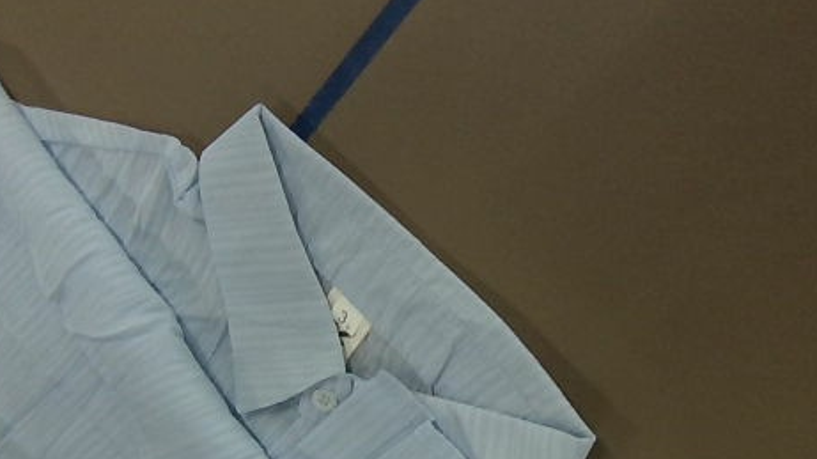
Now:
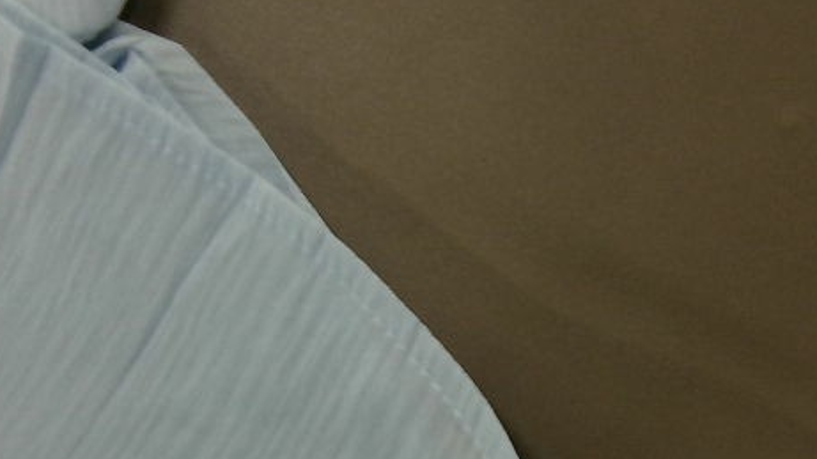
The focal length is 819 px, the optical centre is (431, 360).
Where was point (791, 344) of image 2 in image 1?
out of view
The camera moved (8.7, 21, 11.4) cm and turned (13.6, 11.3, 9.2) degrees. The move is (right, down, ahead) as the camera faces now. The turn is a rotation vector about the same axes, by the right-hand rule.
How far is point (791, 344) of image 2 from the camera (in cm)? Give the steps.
Same point in image 1: out of view, so can't triangulate
Depth ≈ 16.7 cm
